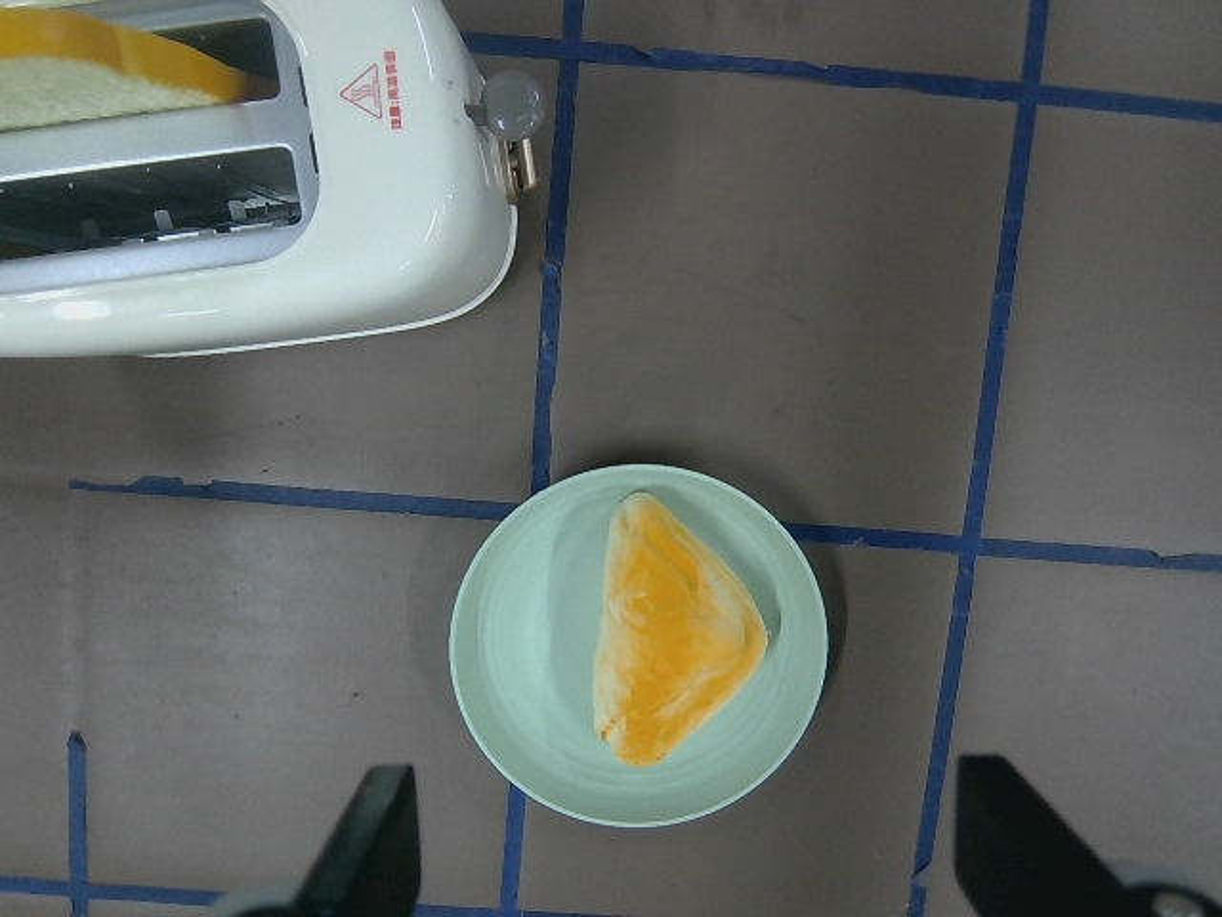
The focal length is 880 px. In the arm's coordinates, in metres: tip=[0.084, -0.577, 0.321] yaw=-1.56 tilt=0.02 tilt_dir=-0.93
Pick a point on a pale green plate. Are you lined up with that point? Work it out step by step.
Pale green plate: pixel (524, 629)
Going straight down, the gripper lands at: (630, 527)
Gap right in the picture ≈ -0.058 m
Gap up in the picture ≈ -0.060 m
Picture right, in the arm's axes = (cos(yaw), sin(yaw)) = (cos(-1.56), sin(-1.56)) = (0.011, -1.000)
Picture up, in the arm's axes = (-sin(yaw), cos(yaw)) = (1.000, 0.011)
Move = gap right × picture right + gap up × picture up = -0.058 × (0.011, -1.000) + (-0.060) × (1.000, 0.011) = (-0.061, 0.057) m
Goal = tip + move = (0.084, -0.577) + (-0.061, 0.057) = (0.023, -0.520) m
Distance to move = √((-0.061)² + 0.057²) = 0.083 m
Lined up (within 0.02 m)? 0.083 ≥ 0.02, so no
